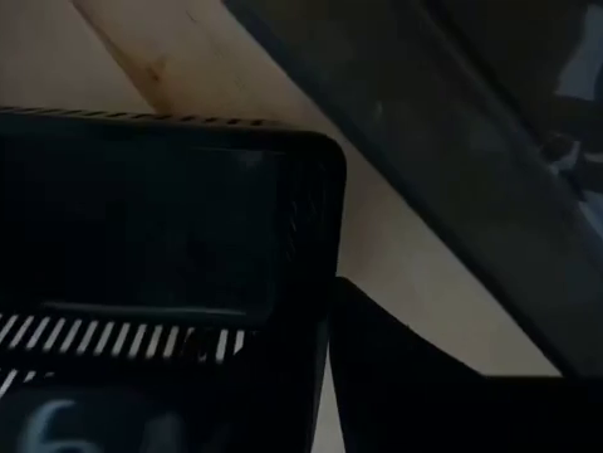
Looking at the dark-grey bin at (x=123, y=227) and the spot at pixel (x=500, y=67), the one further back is the dark-grey bin at (x=123, y=227).
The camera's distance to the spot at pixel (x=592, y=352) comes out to 15.4 cm.
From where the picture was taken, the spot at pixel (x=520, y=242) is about 14.1 cm away.
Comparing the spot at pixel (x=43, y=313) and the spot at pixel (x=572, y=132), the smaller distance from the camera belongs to the spot at pixel (x=572, y=132).
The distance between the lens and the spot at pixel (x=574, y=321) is 15.0 cm.
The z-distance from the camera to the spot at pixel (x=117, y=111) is 15.8 cm.
